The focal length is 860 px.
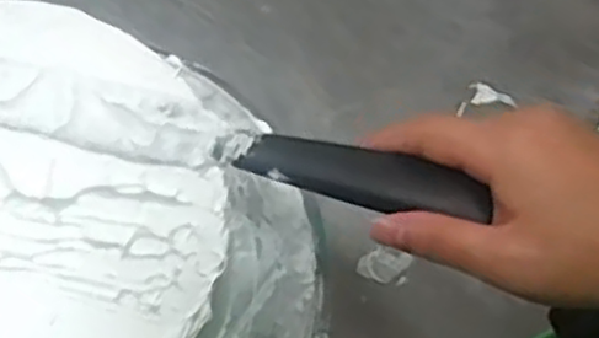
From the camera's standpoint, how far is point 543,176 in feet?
1.05

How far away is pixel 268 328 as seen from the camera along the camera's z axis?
432mm

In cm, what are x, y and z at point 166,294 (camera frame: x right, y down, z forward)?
(-5.3, 5.0, 33.9)

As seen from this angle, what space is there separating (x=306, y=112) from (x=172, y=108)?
286 millimetres

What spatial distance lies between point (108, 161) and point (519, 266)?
170mm

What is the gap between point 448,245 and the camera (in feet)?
1.10

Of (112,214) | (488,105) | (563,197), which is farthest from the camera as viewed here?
(488,105)

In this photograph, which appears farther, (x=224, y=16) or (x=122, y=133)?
(x=224, y=16)

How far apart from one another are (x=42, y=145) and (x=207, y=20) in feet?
1.06

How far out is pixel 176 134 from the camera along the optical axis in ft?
1.18

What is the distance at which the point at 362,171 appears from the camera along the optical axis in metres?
0.36

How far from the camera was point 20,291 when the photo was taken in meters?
0.34

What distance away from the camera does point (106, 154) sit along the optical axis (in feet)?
1.18

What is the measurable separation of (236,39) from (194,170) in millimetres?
313

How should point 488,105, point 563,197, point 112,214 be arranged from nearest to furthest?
1. point 563,197
2. point 112,214
3. point 488,105

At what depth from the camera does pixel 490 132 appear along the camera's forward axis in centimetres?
33.1

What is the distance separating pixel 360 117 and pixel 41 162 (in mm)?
327

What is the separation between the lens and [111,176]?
0.35 meters

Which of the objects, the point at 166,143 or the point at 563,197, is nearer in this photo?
the point at 563,197

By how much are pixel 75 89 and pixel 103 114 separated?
0.065 feet

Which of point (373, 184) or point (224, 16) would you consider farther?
point (224, 16)

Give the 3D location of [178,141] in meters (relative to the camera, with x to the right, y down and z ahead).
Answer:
(-0.051, -0.011, 0.358)

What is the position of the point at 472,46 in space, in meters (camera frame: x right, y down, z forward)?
(0.128, -0.091, 0.648)
